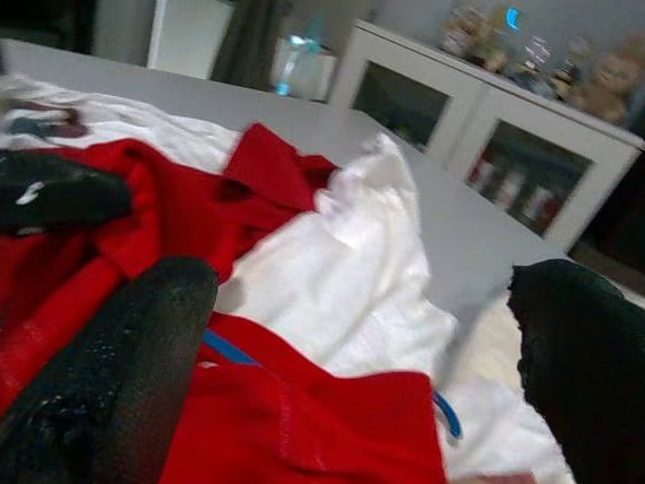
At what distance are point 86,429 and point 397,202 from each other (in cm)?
47.3

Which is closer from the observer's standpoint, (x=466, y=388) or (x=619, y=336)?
(x=619, y=336)

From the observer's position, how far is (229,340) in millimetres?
278

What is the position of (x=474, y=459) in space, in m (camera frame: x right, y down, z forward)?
(0.086, 0.122, 0.260)

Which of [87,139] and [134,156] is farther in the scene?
[87,139]

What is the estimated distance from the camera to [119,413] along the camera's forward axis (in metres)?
0.06

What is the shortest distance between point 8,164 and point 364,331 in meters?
0.26

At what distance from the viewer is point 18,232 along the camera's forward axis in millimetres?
193

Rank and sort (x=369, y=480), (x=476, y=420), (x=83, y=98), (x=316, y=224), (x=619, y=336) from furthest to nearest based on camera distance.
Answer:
(x=83, y=98)
(x=316, y=224)
(x=476, y=420)
(x=369, y=480)
(x=619, y=336)

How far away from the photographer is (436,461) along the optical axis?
22.9cm

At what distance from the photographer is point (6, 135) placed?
460 millimetres

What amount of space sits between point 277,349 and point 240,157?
0.24 m

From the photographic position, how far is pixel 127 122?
0.58 meters

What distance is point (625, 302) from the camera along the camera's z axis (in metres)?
0.08

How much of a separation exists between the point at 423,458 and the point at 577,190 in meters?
1.21

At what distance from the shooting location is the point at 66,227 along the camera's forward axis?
8.30 inches

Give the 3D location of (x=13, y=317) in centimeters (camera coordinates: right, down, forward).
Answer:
(-14.2, 3.4, 21.4)
